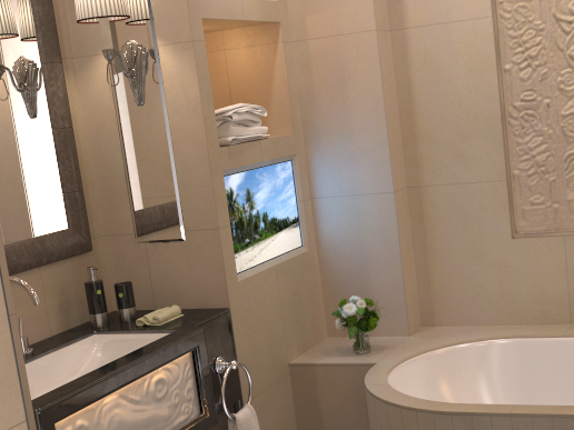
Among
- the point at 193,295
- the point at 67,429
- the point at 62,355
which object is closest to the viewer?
the point at 67,429

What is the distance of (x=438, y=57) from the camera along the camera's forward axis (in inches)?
155

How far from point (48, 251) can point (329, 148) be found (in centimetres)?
126

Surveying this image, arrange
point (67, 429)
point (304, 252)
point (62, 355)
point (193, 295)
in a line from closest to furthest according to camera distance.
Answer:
point (67, 429) → point (62, 355) → point (193, 295) → point (304, 252)

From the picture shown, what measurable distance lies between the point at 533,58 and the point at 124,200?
165cm

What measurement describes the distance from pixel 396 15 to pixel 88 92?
127 cm

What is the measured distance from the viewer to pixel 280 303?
12.6 ft

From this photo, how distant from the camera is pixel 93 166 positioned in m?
3.64

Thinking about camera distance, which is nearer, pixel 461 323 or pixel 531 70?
pixel 531 70

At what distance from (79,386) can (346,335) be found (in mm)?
1409

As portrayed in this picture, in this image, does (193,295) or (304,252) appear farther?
(304,252)

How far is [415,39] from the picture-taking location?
13.0ft

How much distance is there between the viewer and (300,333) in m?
3.97

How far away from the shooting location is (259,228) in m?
3.75

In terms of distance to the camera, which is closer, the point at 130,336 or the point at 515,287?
the point at 130,336

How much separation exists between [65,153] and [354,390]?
4.50ft

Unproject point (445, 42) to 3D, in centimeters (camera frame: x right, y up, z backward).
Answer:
(63, 68, -392)

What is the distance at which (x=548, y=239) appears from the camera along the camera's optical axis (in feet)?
12.7

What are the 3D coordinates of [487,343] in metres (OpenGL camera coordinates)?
(0.79, -0.51, -3.83)

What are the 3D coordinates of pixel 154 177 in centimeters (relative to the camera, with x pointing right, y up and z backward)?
(-46, 13, -353)

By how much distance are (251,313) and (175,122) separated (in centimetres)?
74

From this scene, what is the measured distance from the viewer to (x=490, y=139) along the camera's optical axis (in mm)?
3902

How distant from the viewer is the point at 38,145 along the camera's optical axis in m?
3.38
